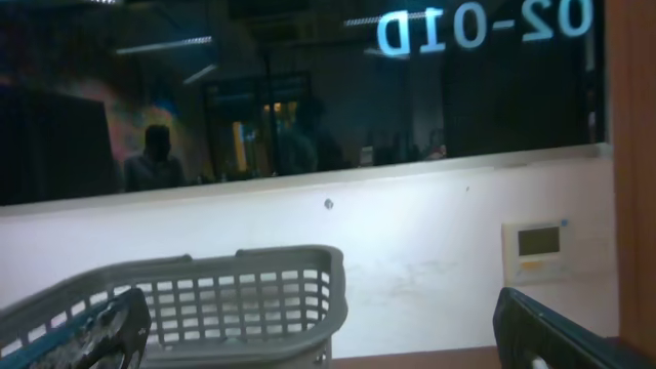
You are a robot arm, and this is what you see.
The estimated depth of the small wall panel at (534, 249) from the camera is 64.7 cm.
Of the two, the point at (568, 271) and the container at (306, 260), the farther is the point at (568, 271).
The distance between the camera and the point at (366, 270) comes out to 66.7 cm.
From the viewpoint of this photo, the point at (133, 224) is 68.2 cm away.
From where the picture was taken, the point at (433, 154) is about 68.4 cm away.
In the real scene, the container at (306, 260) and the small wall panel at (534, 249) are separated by 45.0 cm, point to point.
